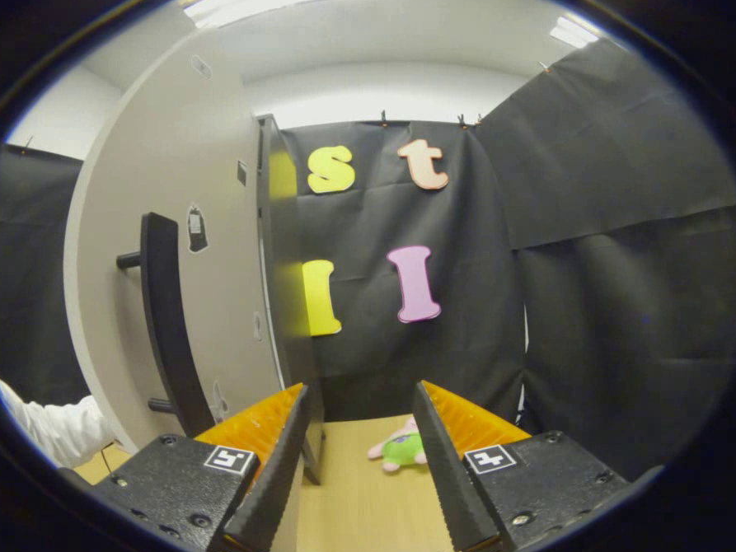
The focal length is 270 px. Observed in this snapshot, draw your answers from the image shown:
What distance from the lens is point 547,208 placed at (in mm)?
688

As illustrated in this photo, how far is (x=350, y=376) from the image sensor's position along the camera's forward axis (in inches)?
34.71

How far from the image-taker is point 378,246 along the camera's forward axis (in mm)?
939

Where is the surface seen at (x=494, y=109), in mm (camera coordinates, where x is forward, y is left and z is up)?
(774, -520, 773)

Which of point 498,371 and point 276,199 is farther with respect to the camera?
point 498,371

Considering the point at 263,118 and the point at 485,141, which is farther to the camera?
the point at 485,141

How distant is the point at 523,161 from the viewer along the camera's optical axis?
73.4 centimetres

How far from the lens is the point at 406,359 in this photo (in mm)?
876

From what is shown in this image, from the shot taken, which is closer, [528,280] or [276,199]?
[276,199]

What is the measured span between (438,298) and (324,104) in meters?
1.164

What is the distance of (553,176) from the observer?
0.634m

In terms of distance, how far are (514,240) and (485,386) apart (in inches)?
24.70

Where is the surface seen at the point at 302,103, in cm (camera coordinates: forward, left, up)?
(104.4, 32.0, 100.4)

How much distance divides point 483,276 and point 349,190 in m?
0.618

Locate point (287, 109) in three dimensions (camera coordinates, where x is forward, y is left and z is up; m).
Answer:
(1.045, 0.398, 0.964)

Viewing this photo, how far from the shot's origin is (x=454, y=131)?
0.956 m

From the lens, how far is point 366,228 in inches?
37.71

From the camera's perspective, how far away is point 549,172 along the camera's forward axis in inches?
25.37

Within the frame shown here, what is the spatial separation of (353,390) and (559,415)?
81.8 centimetres

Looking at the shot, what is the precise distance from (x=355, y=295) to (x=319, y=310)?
14.3cm

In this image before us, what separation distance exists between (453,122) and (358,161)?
517mm

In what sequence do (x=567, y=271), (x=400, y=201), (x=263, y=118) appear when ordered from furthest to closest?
(x=400, y=201), (x=567, y=271), (x=263, y=118)

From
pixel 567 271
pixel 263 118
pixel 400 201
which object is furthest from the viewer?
pixel 400 201
